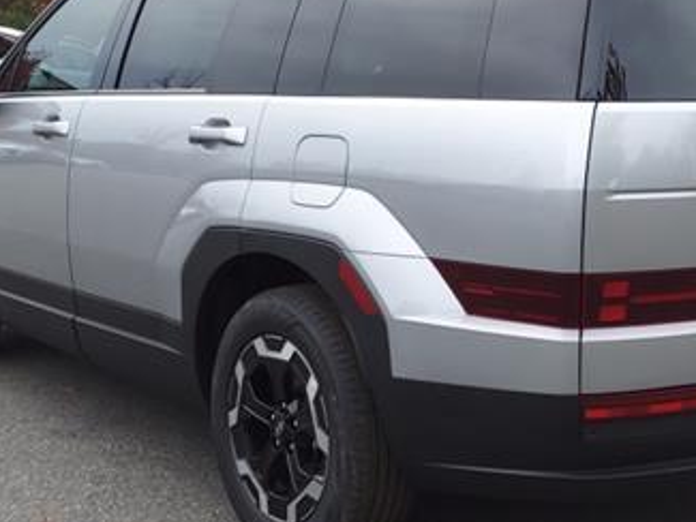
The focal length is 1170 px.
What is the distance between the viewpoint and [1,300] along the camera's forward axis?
5032 millimetres

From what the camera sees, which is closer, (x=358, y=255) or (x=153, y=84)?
(x=358, y=255)

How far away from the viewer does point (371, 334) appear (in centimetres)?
304

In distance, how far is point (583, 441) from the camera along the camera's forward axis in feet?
9.04

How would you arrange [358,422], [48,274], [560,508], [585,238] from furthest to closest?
[48,274] → [560,508] → [358,422] → [585,238]

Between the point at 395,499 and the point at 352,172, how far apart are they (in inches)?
35.9

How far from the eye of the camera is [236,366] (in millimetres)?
3595

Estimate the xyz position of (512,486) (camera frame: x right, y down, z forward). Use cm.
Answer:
(41, 56, 289)

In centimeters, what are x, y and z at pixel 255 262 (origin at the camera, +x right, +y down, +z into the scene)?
(-28, 0, 358)

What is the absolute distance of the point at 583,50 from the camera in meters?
2.74

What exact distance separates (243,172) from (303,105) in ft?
0.95

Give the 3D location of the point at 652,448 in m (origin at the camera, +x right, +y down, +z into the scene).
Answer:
(0.73, 0.45, 2.78)

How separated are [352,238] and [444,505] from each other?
1284mm

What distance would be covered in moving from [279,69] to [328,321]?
0.83m

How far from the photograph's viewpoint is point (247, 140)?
3.54 meters

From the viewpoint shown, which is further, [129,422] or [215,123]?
[129,422]

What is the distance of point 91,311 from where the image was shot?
14.3 ft

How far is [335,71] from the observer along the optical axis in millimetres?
3384

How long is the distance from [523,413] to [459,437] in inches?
8.3

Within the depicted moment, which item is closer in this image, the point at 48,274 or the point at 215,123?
the point at 215,123

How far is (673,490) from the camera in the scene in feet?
9.35

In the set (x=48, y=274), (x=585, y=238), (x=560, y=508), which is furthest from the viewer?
(x=48, y=274)

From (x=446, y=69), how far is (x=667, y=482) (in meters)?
1.19
